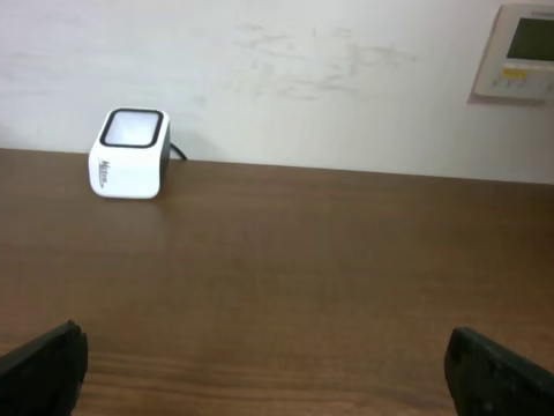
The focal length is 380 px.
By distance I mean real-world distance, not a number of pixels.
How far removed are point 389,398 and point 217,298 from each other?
0.163 m

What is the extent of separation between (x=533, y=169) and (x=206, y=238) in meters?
0.589

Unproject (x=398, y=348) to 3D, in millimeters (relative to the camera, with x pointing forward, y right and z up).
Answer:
(314, 101, -116)

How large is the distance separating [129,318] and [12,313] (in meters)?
0.098

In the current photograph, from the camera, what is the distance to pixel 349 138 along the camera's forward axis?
621 mm

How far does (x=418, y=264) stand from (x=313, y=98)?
30.2 cm

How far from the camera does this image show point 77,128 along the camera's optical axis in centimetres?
59.3

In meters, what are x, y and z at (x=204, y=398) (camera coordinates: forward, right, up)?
(0.258, -0.050, -0.132)

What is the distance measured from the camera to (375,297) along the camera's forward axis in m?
0.367

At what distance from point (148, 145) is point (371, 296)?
0.329 metres

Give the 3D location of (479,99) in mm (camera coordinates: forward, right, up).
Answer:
(601, 321, 171)

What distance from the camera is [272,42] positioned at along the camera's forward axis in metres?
0.545

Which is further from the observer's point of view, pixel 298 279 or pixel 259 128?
pixel 259 128

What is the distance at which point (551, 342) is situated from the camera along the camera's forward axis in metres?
0.338

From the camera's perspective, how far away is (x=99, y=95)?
569 millimetres

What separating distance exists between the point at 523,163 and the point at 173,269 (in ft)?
2.028

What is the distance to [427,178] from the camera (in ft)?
2.122

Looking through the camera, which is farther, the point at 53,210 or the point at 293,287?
the point at 53,210

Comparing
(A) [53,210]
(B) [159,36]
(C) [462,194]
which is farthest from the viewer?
(C) [462,194]

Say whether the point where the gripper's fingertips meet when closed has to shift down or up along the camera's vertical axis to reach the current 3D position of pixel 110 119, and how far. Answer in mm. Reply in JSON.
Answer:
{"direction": "up", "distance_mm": 157}

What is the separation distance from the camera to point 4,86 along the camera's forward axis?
0.556 meters

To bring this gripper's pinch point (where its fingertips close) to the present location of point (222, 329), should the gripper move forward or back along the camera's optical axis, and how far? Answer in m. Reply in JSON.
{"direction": "forward", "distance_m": 0.219}

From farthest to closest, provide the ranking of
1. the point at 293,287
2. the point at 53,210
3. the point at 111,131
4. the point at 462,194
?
the point at 462,194 → the point at 111,131 → the point at 53,210 → the point at 293,287

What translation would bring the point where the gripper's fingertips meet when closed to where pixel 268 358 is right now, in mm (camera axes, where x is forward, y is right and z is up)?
(197, -4, -83)

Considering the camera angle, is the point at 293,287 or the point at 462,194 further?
the point at 462,194

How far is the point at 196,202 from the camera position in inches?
19.55

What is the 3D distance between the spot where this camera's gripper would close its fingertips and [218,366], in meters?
0.209
